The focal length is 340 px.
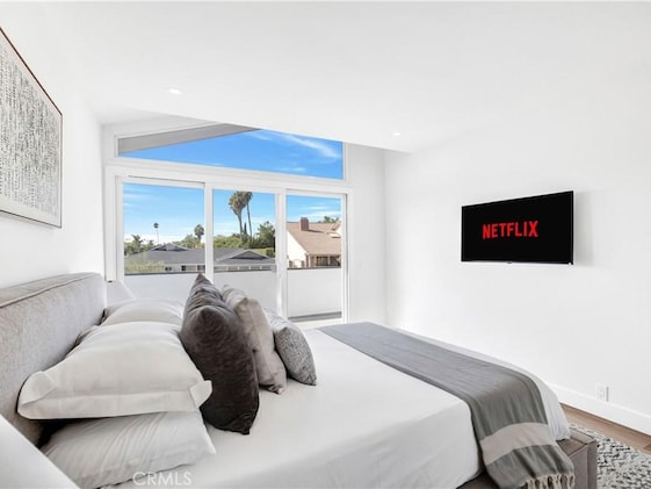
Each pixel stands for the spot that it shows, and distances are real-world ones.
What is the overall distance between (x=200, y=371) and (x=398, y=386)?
34.9 inches

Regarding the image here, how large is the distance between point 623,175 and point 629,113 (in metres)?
0.45

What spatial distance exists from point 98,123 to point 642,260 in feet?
15.2

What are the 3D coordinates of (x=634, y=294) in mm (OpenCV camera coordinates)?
(2184, 353, 2383)

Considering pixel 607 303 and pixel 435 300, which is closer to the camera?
pixel 607 303

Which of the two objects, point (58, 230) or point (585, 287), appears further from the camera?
point (585, 287)

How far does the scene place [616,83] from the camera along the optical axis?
2.47 m

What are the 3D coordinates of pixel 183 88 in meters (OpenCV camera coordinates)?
(-1.06, -1.17, 2.54)

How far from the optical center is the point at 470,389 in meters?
1.49

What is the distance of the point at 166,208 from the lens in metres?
3.67

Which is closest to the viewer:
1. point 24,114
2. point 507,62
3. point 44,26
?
point 24,114

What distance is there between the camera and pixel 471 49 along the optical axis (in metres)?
2.08

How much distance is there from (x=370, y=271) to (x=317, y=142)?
1.91m

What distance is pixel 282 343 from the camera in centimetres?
158

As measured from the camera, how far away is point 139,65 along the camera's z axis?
223 cm

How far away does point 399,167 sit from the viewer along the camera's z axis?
4.55 meters

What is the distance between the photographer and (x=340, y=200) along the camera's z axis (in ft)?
15.3

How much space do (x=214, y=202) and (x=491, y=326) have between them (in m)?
3.25

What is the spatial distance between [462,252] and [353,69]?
2.23 metres

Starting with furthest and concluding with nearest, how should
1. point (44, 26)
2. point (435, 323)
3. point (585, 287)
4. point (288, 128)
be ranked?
point (435, 323), point (288, 128), point (585, 287), point (44, 26)

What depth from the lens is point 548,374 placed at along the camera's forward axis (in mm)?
2907

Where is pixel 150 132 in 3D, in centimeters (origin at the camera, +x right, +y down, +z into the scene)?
(-185, -117, 355)
